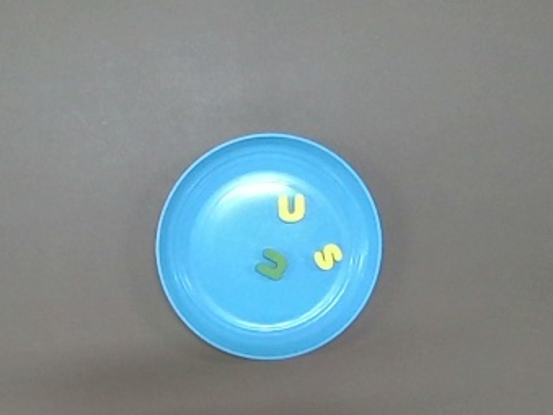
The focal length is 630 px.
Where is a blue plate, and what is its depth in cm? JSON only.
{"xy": [268, 229], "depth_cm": 56.8}
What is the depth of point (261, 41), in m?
0.55
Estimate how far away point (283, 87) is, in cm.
55.6
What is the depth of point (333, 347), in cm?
59.2
